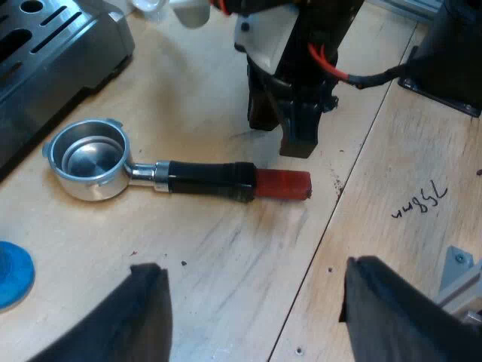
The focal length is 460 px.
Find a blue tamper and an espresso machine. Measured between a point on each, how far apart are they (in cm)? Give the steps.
Blue tamper: at (10, 276), depth ≈ 30.6 cm
Espresso machine: at (53, 45), depth ≈ 38.2 cm
Offset across the image ≈ 17.8 cm
Depth offset = 38.2 − 30.6 = 7.6 cm
Distance = √(offset across the image² + depth offset²) = √(17.8² + 7.6²) = 19.4 cm
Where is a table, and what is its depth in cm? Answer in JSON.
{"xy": [226, 256], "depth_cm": 35.7}
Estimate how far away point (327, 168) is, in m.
0.42
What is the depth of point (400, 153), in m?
0.45
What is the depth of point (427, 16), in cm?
57.3
